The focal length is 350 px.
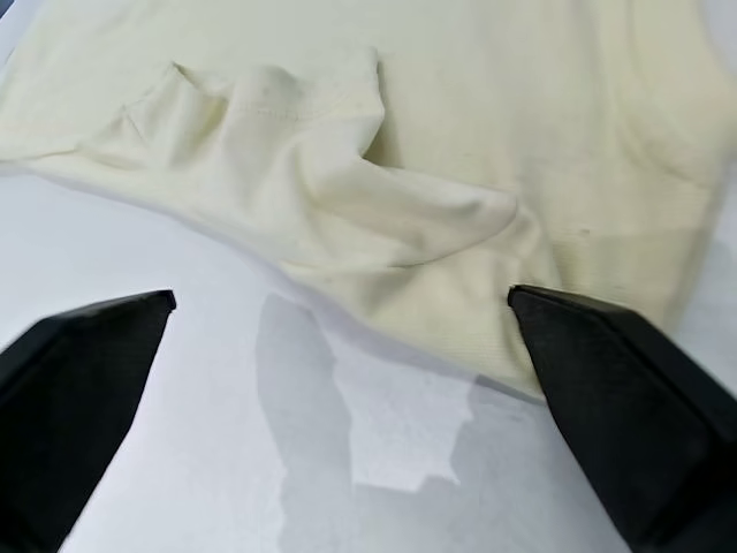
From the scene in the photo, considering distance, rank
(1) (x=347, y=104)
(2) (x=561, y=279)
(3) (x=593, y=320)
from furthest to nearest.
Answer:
(1) (x=347, y=104) → (2) (x=561, y=279) → (3) (x=593, y=320)

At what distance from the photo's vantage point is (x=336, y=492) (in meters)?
0.111

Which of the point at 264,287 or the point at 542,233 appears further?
the point at 264,287

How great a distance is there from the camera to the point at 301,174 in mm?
117

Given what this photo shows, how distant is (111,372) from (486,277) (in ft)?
0.306

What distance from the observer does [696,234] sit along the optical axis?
4.09 inches

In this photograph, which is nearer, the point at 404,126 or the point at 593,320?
the point at 593,320

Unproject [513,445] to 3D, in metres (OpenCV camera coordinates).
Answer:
(0.042, 0.044, 0.102)

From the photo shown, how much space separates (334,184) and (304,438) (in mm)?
86

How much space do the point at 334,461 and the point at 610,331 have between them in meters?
0.090

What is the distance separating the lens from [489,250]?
10.0cm

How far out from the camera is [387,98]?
134 mm

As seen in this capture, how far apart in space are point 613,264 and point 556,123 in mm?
49

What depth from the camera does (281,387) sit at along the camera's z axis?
0.131m

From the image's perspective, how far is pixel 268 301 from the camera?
0.466 feet

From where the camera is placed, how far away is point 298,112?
0.437ft

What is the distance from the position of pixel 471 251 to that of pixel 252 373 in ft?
0.308

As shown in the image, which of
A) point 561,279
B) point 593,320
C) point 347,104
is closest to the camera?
point 593,320

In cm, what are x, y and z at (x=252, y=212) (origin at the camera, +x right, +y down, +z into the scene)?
(-4.0, -2.8, 11.9)

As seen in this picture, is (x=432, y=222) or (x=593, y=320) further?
(x=432, y=222)

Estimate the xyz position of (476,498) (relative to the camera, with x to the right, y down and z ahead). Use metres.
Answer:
(0.031, 0.058, 0.099)

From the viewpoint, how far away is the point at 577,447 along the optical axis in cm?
7.2

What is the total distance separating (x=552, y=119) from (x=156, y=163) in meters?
0.157
